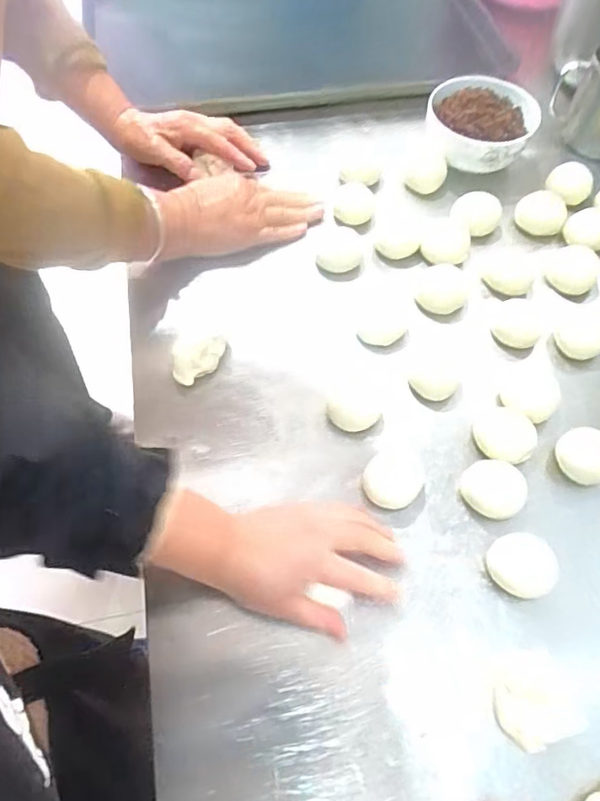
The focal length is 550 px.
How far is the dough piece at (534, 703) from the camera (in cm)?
40.3
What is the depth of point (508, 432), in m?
0.49
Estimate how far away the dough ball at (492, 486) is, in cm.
47.5
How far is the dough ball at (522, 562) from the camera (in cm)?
44.7
